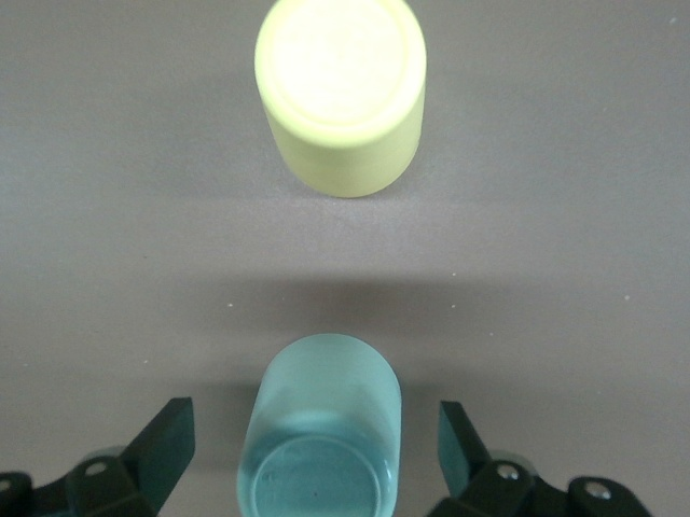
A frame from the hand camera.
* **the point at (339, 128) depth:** 13.5 cm
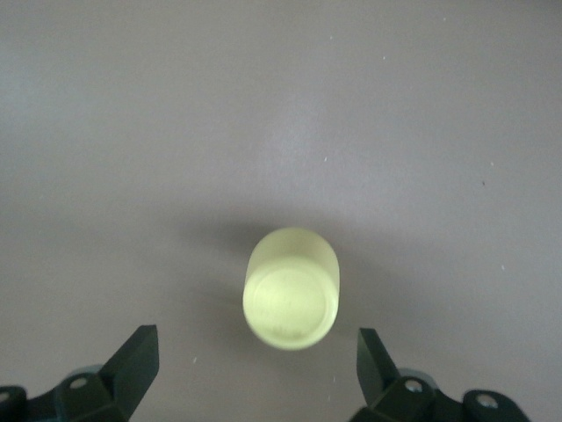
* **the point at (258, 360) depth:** 28.5 cm
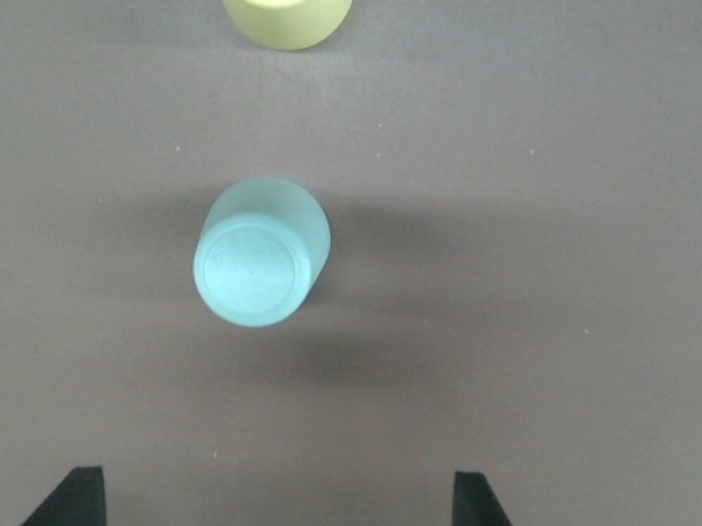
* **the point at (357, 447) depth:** 39.4 cm
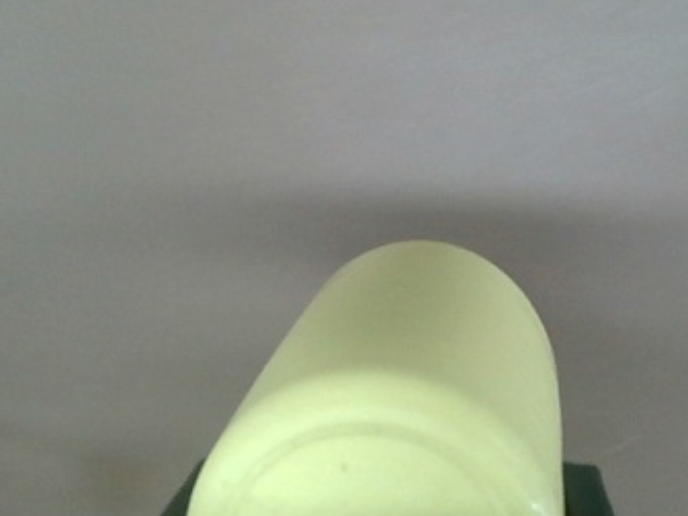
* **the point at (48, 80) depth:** 37.1 cm
